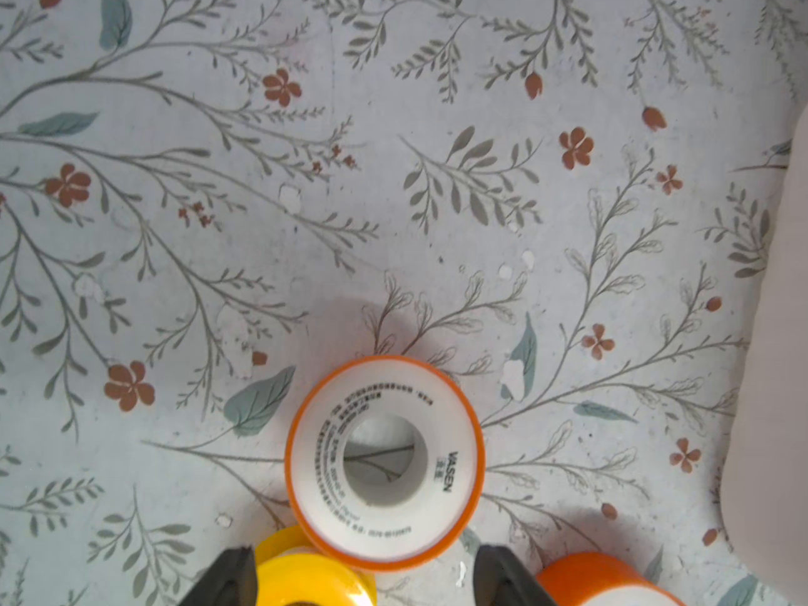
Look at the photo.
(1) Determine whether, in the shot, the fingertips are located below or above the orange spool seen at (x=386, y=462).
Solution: Below
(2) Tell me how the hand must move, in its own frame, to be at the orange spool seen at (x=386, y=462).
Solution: 0.4 centimetres to the right, 3.3 centimetres down, 6.7 centimetres forward
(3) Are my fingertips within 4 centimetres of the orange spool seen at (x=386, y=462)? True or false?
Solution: False
